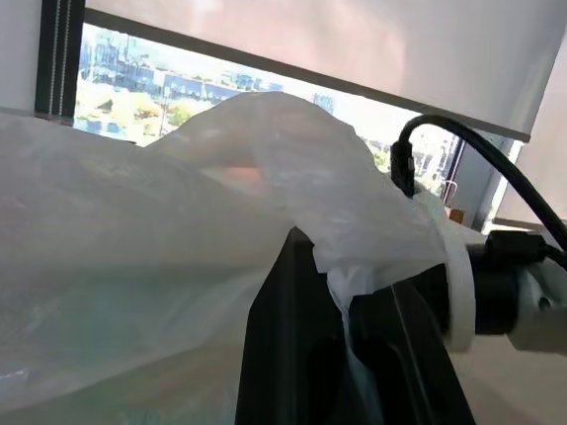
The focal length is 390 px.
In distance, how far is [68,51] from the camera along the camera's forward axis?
63.7cm

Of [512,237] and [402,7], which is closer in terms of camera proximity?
[512,237]

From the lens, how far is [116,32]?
70.7 cm

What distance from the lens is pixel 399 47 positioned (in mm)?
927

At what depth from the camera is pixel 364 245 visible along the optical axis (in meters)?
0.069

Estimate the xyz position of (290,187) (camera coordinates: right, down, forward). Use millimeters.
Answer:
(2, -6, 87)

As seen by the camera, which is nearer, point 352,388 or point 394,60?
point 352,388

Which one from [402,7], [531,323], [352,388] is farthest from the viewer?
[402,7]

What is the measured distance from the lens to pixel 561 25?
43.73 inches

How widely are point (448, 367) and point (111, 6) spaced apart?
2.570 ft

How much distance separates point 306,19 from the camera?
2.707 ft

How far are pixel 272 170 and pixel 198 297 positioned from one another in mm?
51

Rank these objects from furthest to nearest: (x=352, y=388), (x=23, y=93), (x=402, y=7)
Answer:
(x=402, y=7) → (x=23, y=93) → (x=352, y=388)

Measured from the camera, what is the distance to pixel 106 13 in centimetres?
67.5

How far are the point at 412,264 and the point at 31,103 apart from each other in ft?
2.351

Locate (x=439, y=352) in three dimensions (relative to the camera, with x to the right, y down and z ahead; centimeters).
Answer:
(2.5, 2.2, 6.2)

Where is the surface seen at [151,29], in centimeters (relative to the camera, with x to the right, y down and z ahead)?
(-25.1, -34.9, 73.0)

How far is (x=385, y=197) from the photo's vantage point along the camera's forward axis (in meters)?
0.075

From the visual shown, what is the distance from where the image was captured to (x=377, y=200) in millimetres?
75

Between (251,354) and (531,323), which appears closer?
(251,354)

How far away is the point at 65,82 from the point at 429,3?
0.813 metres

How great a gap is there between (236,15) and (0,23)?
1.313 ft
